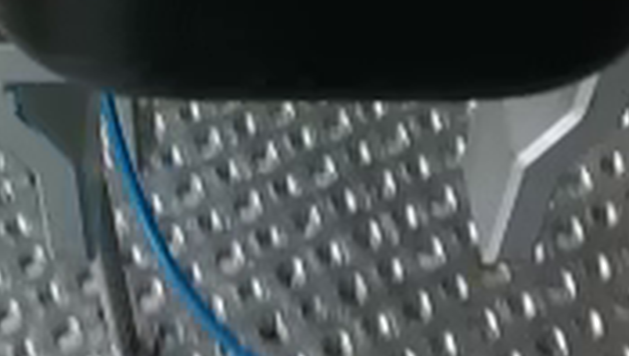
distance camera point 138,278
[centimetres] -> From where the picture was taken, point 138,278 is about 34.0 cm away.
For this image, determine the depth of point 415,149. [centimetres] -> From where the picture was taken, point 415,149 is about 36.8 cm away.
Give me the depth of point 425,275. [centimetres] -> From the lens, point 425,275 is about 34.4 cm away.
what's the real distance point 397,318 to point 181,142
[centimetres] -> The straight-line distance between point 397,318 and point 181,142 is 9.3 cm.
